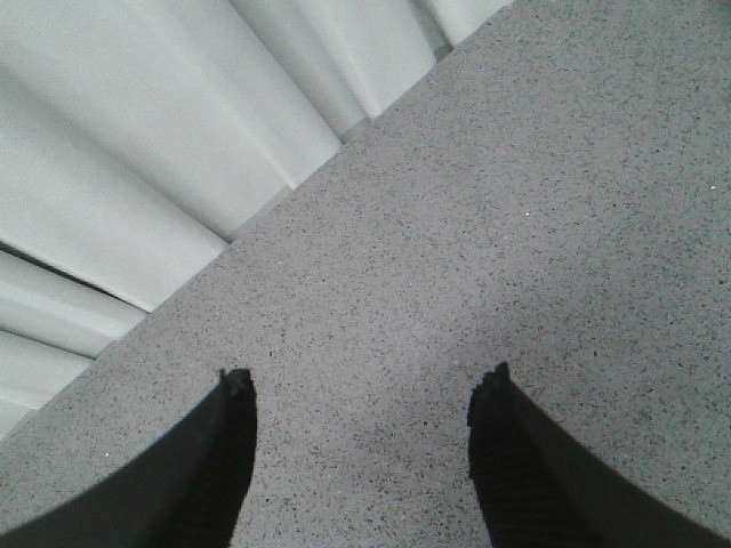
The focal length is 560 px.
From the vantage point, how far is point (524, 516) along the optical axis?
0.279ft

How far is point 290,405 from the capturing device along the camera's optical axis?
47.4 centimetres

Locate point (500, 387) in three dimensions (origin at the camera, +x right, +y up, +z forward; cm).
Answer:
(2.5, -2.5, 10.4)

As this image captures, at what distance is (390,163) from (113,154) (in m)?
0.246

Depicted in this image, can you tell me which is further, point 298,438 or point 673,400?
point 298,438

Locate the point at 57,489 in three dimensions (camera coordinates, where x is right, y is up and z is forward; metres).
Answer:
(-0.282, -0.218, 0.520)

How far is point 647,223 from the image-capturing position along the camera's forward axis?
0.437m

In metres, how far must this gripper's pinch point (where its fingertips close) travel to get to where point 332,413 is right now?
0.356

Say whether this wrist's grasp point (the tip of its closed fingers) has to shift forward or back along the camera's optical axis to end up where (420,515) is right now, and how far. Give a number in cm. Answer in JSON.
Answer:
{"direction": "forward", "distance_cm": 28.5}

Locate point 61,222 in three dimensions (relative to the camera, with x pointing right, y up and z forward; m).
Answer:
(-0.242, 0.023, 0.450)

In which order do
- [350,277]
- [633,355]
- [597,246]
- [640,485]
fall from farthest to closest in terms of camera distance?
[350,277] > [597,246] > [633,355] > [640,485]

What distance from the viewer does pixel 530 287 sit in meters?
0.447

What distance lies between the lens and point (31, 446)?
55.2cm

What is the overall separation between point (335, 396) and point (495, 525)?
37.4 centimetres

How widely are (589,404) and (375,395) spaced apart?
15.9 centimetres

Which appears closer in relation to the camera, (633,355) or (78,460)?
(633,355)

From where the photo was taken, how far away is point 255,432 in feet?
0.366

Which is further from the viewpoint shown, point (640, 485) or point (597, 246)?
point (597, 246)

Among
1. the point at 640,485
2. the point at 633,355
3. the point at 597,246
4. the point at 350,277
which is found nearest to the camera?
the point at 640,485

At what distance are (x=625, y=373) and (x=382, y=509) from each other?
0.649 feet

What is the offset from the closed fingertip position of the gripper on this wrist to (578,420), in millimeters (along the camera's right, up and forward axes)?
(147, -84, 275)

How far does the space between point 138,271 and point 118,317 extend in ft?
0.201

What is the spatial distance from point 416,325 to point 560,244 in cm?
13.3

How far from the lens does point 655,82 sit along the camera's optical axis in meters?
0.489

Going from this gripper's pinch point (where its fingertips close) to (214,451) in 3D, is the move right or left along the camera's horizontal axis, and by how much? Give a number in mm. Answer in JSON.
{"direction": "left", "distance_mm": 22}

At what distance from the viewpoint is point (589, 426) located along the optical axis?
1.271 feet

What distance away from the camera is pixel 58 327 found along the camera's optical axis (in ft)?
1.731
